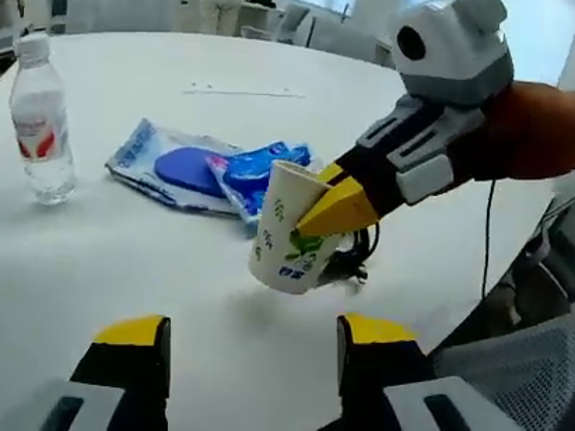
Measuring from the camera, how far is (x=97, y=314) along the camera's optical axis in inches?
7.49

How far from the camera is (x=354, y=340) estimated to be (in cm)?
9.4

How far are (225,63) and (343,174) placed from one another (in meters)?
0.686

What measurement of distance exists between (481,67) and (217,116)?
426 millimetres

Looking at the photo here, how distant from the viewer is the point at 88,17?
0.716m

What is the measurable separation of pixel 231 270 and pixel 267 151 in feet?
0.600

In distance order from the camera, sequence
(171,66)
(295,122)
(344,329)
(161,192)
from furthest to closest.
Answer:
(171,66) > (295,122) > (161,192) > (344,329)

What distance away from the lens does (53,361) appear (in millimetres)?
147

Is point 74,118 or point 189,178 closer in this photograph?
point 189,178

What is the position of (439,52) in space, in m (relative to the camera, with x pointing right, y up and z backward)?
(0.087, 0.086, -0.129)

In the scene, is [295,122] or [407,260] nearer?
[407,260]

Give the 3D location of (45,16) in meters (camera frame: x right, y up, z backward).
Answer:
(-1.975, 1.631, -1.391)

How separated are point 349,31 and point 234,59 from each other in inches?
46.60

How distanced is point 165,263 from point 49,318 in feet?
0.389

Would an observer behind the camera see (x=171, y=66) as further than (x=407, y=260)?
Yes

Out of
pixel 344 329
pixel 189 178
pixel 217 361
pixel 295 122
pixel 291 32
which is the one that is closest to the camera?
pixel 344 329

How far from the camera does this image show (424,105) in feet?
0.573

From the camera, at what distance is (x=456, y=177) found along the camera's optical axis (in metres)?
0.148

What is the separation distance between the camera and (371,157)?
17.3cm

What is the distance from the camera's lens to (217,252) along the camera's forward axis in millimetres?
276

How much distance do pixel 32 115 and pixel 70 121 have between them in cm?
22.3

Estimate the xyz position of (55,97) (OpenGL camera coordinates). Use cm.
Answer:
(-19.9, 9.9, -18.2)

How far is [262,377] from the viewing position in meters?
0.203
